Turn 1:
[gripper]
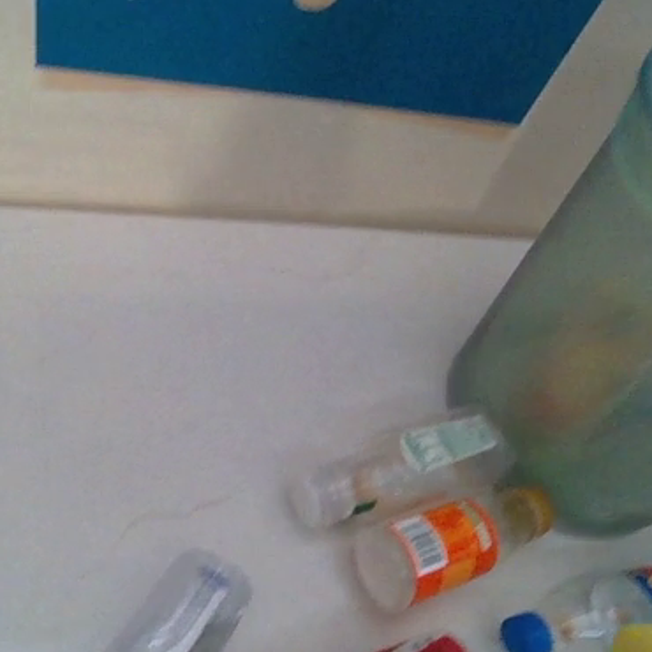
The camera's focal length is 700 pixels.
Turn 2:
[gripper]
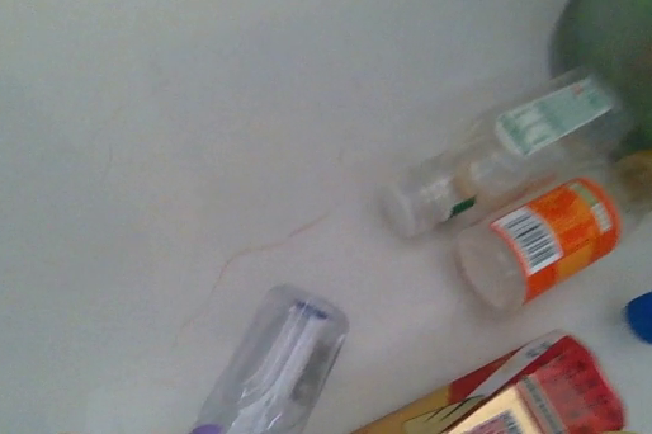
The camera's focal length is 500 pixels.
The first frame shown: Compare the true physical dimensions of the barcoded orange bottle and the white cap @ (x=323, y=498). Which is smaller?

the white cap

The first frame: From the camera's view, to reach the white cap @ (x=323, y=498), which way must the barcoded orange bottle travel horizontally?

left

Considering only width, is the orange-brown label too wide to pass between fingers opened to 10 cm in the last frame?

no

